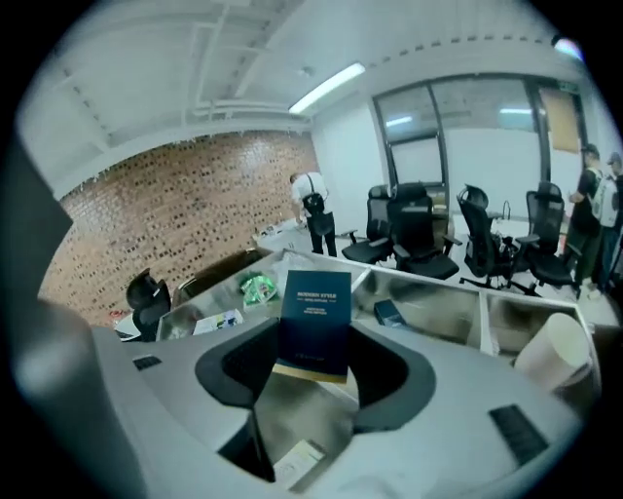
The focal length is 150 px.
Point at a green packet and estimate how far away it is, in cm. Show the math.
Pixel: (259, 287)
Opposite edges: (254, 275), (261, 304)
Size in the image = √((261 − 254)² + (304 − 275)²) = 30 px
True size ≈ 8.6 cm
Distance from the camera = focal length × true size ÷ size in the image = 150 × 8.6 ÷ 30 = 43.0 cm
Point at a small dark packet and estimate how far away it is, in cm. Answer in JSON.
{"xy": [389, 313], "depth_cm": 23.5}
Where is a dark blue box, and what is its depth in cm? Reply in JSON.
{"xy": [315, 317], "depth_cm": 10.1}
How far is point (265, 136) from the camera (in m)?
2.08
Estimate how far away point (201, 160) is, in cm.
154.3
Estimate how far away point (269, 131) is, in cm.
210.6
